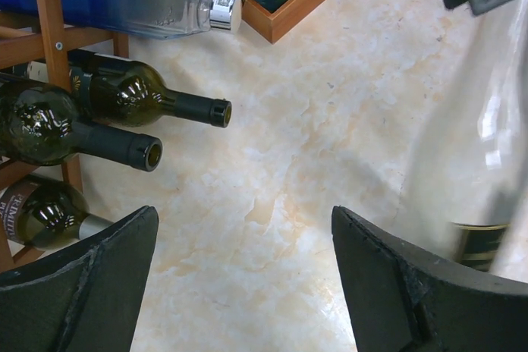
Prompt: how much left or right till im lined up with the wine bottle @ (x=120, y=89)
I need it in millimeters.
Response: Maybe 131mm left.

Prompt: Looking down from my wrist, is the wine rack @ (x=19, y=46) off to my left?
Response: Yes.

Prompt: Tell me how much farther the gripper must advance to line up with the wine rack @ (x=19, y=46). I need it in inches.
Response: 7.2in.

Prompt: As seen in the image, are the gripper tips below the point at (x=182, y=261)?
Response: No.

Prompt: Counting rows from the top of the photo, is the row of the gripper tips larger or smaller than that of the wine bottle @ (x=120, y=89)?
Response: The row number is larger for the gripper tips.

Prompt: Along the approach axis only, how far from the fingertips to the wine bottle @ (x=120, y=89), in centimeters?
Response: Roughly 21.0cm.

